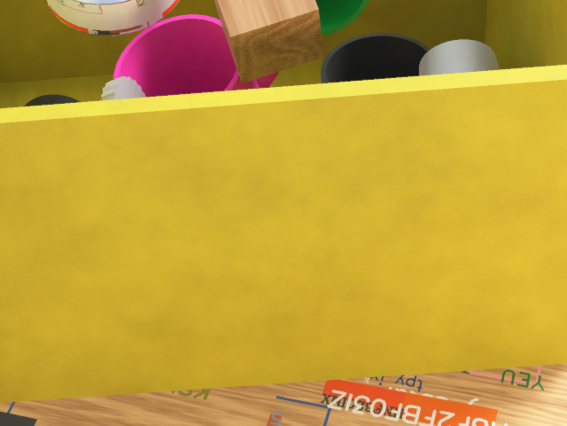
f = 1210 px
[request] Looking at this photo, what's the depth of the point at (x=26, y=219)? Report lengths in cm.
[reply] 60.6 cm
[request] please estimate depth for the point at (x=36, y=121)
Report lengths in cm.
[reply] 55.8 cm
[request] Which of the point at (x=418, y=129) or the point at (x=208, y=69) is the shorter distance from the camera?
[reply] the point at (x=418, y=129)
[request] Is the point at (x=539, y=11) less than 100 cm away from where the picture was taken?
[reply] yes
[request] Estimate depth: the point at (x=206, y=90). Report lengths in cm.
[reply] 76.5 cm
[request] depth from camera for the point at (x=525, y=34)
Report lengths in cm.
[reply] 72.9 cm
